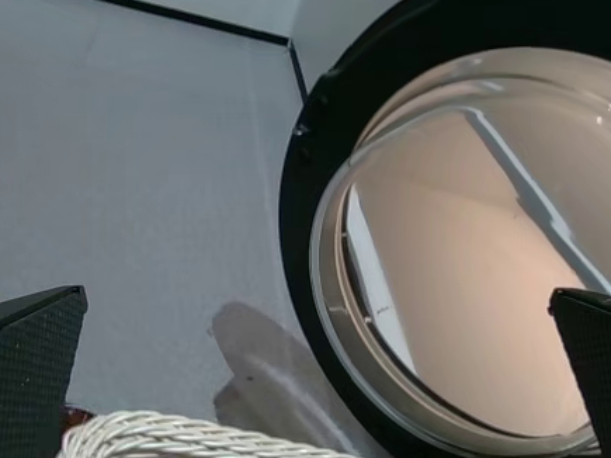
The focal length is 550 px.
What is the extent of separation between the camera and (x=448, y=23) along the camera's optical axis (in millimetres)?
374

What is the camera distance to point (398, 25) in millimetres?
402

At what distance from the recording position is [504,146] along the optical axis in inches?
13.78

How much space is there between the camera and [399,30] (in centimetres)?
40.1

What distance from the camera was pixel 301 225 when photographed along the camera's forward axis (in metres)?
0.519

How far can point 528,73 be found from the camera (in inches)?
13.26

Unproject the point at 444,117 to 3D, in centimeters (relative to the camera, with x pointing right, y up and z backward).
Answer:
(9.0, 7.3, -37.1)

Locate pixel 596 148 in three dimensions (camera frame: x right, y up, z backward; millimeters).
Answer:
(159, 44, -316)

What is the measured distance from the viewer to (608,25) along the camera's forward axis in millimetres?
311

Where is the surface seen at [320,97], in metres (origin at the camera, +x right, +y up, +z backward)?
(0.012, 0.111, -0.471)

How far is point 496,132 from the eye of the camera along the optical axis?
35.2 cm

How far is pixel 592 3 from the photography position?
313 mm
